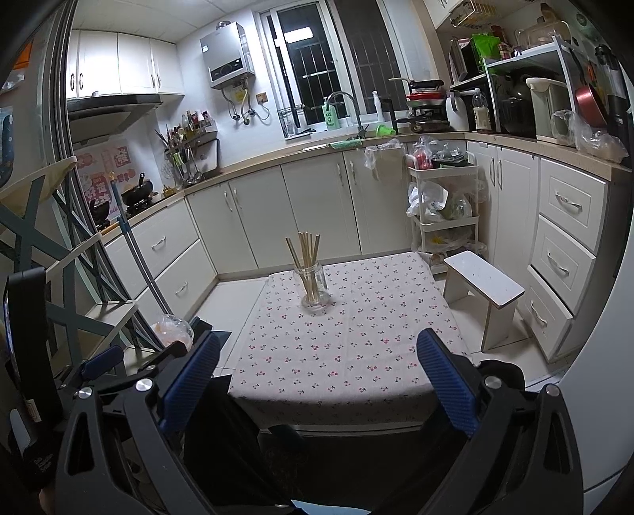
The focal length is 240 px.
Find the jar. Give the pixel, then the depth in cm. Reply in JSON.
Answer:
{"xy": [314, 288], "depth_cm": 67.1}

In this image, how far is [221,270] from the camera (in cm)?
182.7

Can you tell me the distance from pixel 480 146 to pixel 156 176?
8.223 ft

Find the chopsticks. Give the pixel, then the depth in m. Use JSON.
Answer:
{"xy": [304, 254], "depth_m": 0.663}

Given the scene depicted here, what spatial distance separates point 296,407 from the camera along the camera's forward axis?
421mm

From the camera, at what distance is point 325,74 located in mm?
1550

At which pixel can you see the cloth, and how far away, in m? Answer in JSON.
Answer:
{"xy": [349, 349], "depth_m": 0.511}

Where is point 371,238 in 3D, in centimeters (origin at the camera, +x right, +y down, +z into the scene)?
(33.1, -17.5, 152.1)

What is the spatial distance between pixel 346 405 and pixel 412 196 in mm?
1086

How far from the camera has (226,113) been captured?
1660mm

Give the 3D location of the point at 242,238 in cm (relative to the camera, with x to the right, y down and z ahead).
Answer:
(-53.3, -19.3, 164.5)

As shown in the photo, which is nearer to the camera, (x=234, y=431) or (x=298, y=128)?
(x=234, y=431)

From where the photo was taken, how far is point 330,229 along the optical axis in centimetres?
153.4

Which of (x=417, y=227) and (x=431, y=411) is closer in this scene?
(x=431, y=411)

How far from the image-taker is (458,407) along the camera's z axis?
0.07m

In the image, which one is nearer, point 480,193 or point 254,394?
point 254,394

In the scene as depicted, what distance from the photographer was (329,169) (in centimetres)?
133.0

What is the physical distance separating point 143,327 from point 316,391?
22.72 inches

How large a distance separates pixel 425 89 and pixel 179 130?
198.8 cm

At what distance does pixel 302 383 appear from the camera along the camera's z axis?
45.0cm
